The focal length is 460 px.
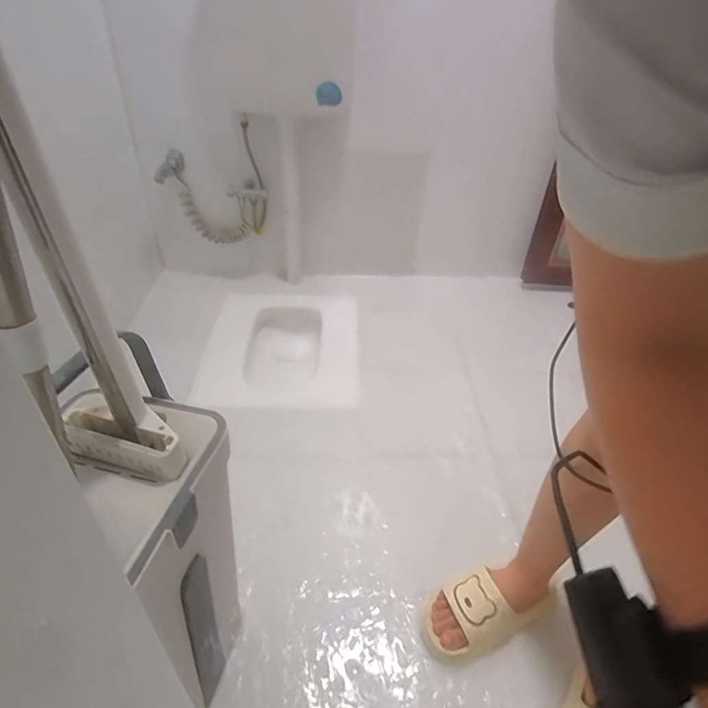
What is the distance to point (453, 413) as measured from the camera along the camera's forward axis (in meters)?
1.097

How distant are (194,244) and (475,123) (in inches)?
38.76

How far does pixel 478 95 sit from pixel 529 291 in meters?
0.640

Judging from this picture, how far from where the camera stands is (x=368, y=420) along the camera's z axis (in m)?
1.086

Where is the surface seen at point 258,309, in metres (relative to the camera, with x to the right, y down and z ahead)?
(-0.292, -0.139, 1.409)

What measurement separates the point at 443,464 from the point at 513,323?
0.590 meters

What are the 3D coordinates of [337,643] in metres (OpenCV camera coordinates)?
(-0.025, 0.436, 0.715)

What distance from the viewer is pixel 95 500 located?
0.426 meters

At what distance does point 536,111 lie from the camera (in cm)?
149.2

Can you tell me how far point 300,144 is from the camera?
54.29 inches

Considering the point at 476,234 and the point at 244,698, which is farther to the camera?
the point at 476,234

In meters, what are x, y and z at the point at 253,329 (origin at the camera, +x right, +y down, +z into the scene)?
(-0.299, -0.074, 1.375)

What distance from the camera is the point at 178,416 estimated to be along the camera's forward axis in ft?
1.630

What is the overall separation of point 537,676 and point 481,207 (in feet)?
4.395

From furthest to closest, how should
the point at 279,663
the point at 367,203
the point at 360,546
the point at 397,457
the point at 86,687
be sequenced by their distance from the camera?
the point at 367,203 → the point at 397,457 → the point at 360,546 → the point at 279,663 → the point at 86,687

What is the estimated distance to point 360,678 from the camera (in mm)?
682

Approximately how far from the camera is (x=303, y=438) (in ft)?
3.356

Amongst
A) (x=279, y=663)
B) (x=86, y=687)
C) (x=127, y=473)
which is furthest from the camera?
(x=279, y=663)

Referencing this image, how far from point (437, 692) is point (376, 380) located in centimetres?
70.3

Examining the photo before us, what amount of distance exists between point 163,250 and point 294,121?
22.30 inches

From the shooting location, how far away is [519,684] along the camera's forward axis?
67.8cm

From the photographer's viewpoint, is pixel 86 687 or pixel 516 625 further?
pixel 516 625
